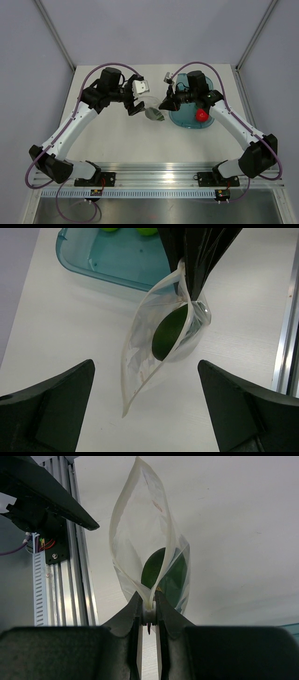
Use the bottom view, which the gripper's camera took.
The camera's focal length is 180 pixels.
camera to the point at (36, 561) distance pls
In camera coordinates, the point at (36, 561) has a depth of 51.1 cm.
how far is the point at (203, 480) from the point at (273, 604) in real life
Measured in 3D, the distance from the point at (273, 604) to the point at (203, 480) is 33.0 cm.
Report the depth value at the point at (44, 595).
The point at (44, 595) lies at roughly 47.0 cm from the camera.
